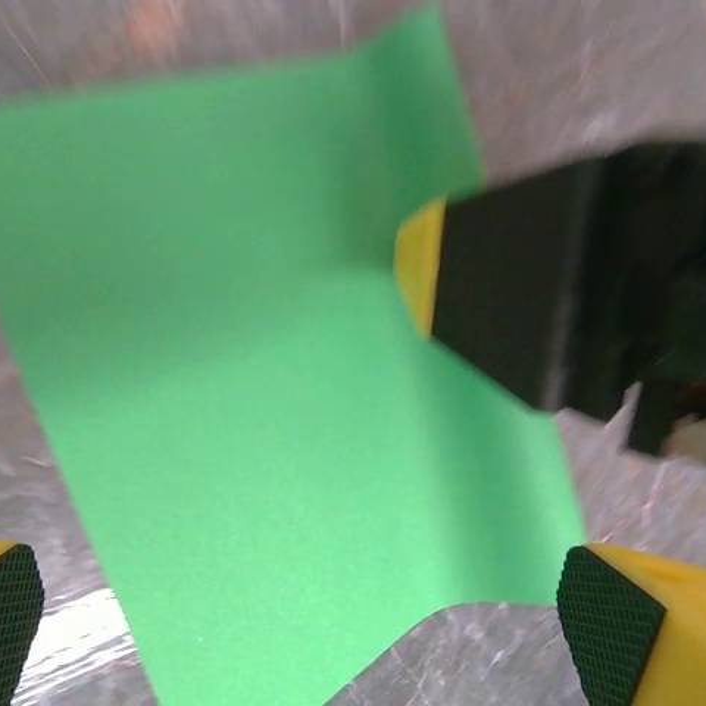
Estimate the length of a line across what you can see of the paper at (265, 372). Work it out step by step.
True size ≈ 18.8 cm
Edge pixels: (182, 81), (352, 676)
Size in the image = √((352 − 182)² + (676 − 81)²) = 619 px
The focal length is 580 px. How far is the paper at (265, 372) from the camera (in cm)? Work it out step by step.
Depth = focal length × true size ÷ size in the image = 580 × 18.8 ÷ 619 = 17.6 cm
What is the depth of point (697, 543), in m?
0.330
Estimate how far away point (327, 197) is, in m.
0.175
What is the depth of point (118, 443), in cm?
14.4
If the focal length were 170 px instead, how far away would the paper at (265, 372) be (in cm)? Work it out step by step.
Depth = focal length × true size ÷ size in the image = 170 × 18.8 ÷ 619 = 5.2 cm
